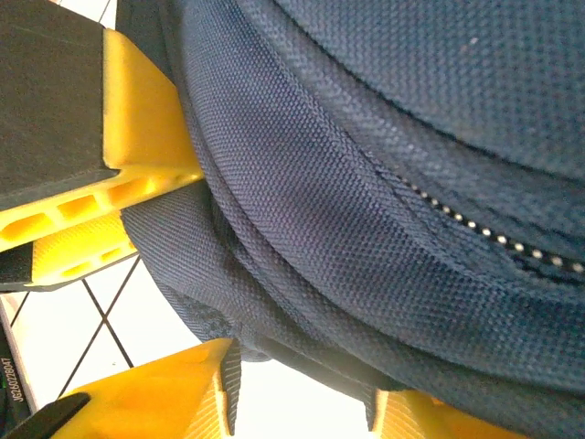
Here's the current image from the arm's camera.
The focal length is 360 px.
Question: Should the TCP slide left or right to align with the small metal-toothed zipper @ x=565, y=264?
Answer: Right.

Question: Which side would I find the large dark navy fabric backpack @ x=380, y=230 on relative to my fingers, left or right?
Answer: Right.

